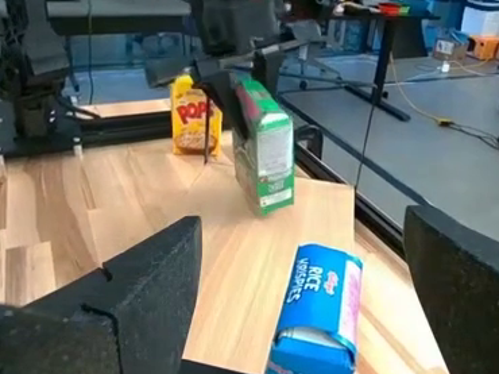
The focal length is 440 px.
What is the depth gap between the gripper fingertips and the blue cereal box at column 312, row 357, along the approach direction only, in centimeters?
4.4 cm
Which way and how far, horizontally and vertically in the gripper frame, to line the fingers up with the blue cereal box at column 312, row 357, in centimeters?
right: 0.9 cm, down: 8.9 cm
